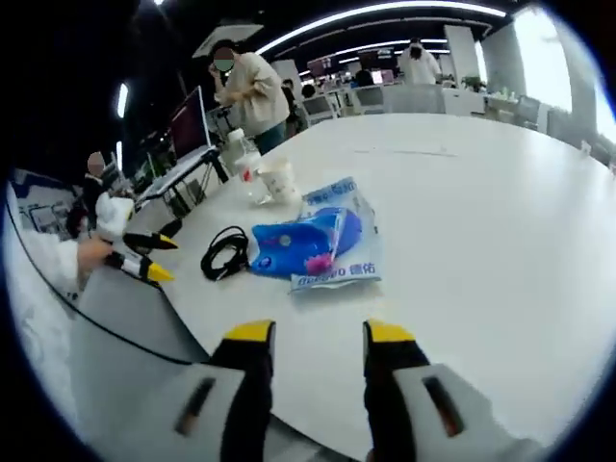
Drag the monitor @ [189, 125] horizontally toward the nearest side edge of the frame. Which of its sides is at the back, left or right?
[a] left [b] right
[b] right
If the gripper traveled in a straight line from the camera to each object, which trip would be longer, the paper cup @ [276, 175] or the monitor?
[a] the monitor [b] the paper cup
[a] the monitor
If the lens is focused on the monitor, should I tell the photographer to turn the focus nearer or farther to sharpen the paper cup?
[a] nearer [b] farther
[a] nearer
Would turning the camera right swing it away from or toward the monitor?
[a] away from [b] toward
[a] away from
